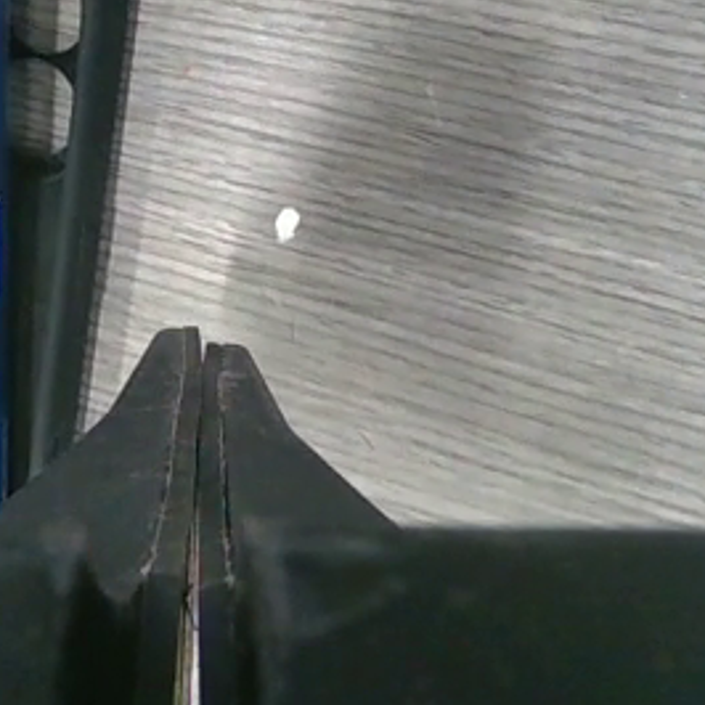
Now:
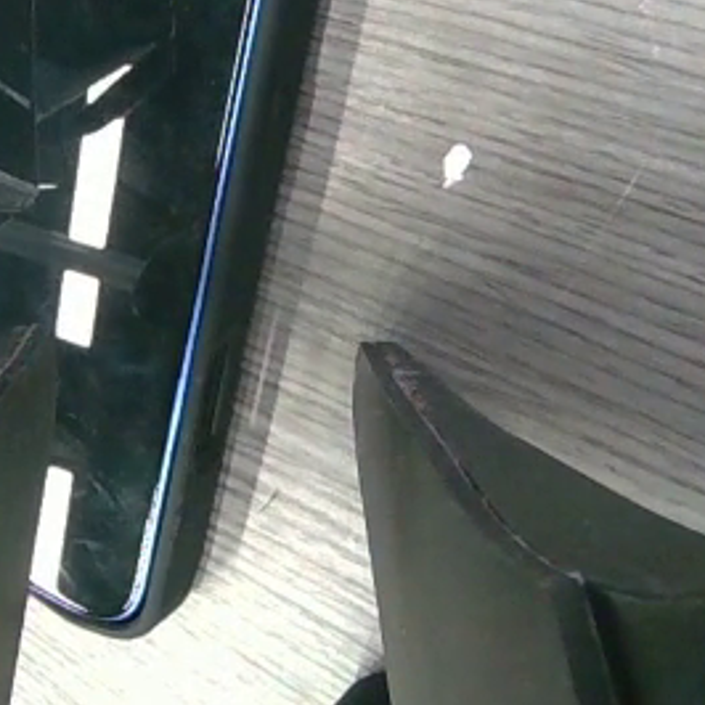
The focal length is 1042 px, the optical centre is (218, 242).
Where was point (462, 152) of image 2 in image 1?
[291, 214]
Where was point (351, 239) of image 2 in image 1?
[199, 294]
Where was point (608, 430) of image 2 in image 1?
[431, 433]
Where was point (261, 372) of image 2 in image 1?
hidden
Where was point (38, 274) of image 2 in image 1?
moved
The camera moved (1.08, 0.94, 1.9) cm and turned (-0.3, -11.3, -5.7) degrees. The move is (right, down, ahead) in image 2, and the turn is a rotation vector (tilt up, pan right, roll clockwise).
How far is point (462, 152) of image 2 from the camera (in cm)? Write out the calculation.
Same point in image 1: (291, 214)
Lens distortion: small
Without the rotation = (291, 214) rotated by (0.3, 11.3, 5.7) degrees = (506, 226)
Parallax in y = 226 - 152 = 74 px
Pixels from centre = 226 - 242 = -16 px
Depth = (focal length * move down - pixels from centre * move ahead) / parallax = (1042 * 0.94 - (-16) * 1.9) / 74 = (979.48 - (-30.4)) / 74 = 1009.88 / 74 = 13.6 cm
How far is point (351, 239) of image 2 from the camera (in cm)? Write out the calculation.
Same point in image 1: (199, 294)
Lens distortion: small
Without the rotation = (199, 294) rotated by (0.3, 11.3, 5.7) degrees = (401, 297)
Parallax in y = 297 - 239 = 58 px
Pixels from centre = 297 - 242 = 55 px
Depth = (focal length * move down - pixels from centre * move ahead) / parallax = (1042 * 0.94 - 55 * 1.9) / 58 = (979.48 - 104.5) / 58 = 874.98 / 58 = 15.1 cm
